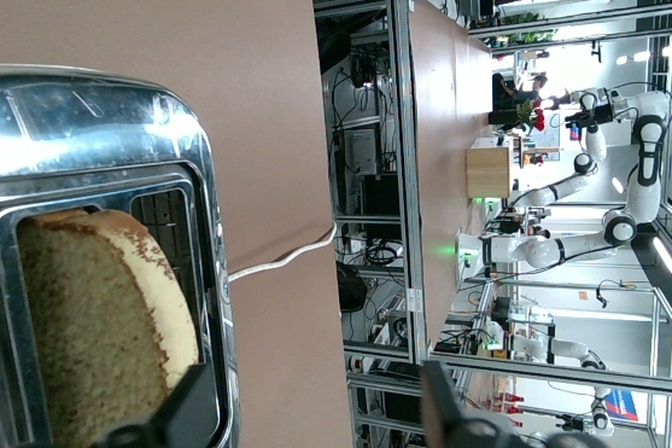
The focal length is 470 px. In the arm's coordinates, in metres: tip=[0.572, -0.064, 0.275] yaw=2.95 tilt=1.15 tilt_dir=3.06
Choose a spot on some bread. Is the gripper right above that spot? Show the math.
Bread: pixel (114, 330)
Spot straight below the gripper: (182, 356)
Offset right in the picture: about -0.017 m
Offset up in the picture: about 0.012 m
Picture right, in the arm's axes = (cos(yaw), sin(yaw)) = (cos(2.95), sin(2.95)) = (-0.982, 0.190)
Picture up, in the arm's axes = (-sin(yaw), cos(yaw)) = (-0.190, -0.982)
Move = offset right * picture right + offset up * picture up = -0.017 * (-0.982, 0.190) + 0.012 * (-0.190, -0.982) = (0.014, -0.015) m
New position = tip + move = (0.572, -0.064) + (0.014, -0.015) = (0.586, -0.079) m
Distance to move = sqrt(0.014^2 + (-0.015)^2) = 0.021 m
Lined up (within 0.02 m)? 0.021 >= 0.02, so no
